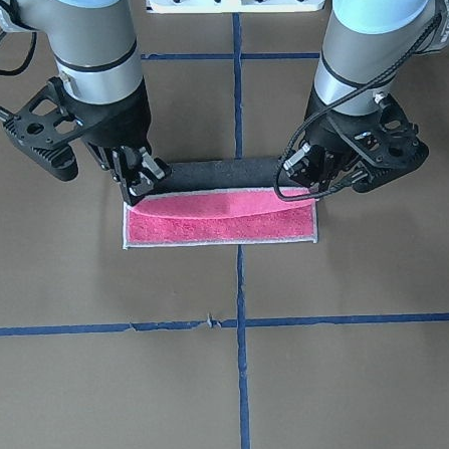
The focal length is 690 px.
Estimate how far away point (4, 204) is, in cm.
88.3
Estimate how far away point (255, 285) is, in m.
0.851
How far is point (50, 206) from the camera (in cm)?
88.6
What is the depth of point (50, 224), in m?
0.878
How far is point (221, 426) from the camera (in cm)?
78.4
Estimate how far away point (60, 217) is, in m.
0.881
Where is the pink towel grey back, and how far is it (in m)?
(201, 203), 0.871 m
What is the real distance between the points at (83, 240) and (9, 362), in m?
0.170
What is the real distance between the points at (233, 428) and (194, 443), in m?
0.046
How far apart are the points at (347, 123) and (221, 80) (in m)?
0.350
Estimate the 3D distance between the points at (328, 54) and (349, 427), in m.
0.414
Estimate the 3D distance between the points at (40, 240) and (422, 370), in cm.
49.4
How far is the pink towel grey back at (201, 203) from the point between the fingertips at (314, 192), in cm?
14.3
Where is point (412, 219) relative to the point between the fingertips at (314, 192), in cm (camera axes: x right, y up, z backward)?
12.8, -3.2, -4.2
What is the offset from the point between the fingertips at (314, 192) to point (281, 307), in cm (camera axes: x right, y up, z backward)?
-4.1, -14.1, 1.8
